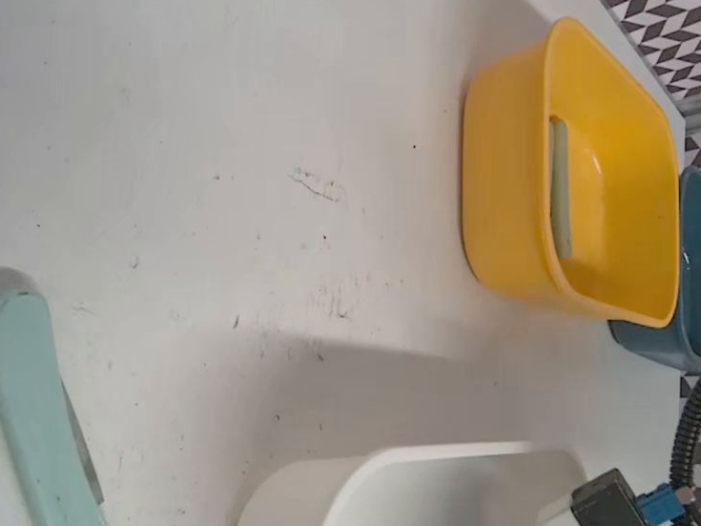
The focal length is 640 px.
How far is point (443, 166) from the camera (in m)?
0.43
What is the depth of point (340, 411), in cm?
34.5
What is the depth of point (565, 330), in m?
0.55
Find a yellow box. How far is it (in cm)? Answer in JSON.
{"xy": [581, 85], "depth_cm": 47.6}
